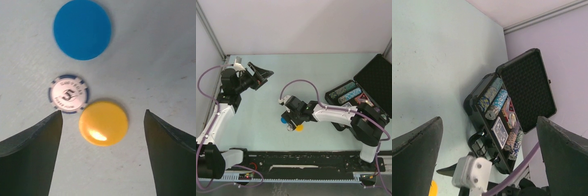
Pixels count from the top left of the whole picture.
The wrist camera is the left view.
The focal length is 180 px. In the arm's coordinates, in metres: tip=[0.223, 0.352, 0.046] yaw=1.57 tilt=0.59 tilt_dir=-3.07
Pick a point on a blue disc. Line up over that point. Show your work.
Blue disc: pixel (82, 29)
Going straight down, the gripper lands at: (104, 102)
Error right in the image ≈ -0.018 m
Error up in the image ≈ 0.067 m
Image right, in the arm's axes = (cos(yaw), sin(yaw)) = (cos(1.57), sin(1.57)) = (0.001, 1.000)
Image up, in the arm's axes = (-sin(yaw), cos(yaw)) = (-1.000, 0.001)
Move = error right * image right + error up * image up = -0.018 * (0.001, 1.000) + 0.067 * (-1.000, 0.001) = (-0.067, -0.018) m
Goal = tip + move = (0.223, 0.352) + (-0.067, -0.018) = (0.156, 0.334) m
Distance to move = sqrt((-0.067)^2 + (-0.018)^2) = 0.069 m
Already lined up (within 0.02 m)? 0.069 >= 0.02, so no
